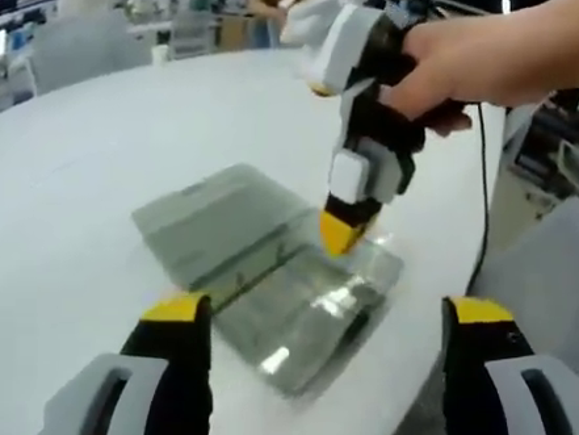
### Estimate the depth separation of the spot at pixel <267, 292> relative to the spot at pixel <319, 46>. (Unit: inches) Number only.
4.3

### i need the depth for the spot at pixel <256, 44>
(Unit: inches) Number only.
54.4

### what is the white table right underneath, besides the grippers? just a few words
a see-through greyish flat object

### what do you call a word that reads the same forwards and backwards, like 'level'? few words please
a palindrome

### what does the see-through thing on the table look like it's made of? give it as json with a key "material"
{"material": "clear plastic"}

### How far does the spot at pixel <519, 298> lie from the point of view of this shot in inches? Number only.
8.1

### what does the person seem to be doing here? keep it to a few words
handling a clear item with a hand-held gripper

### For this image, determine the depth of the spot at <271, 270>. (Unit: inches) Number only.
11.2

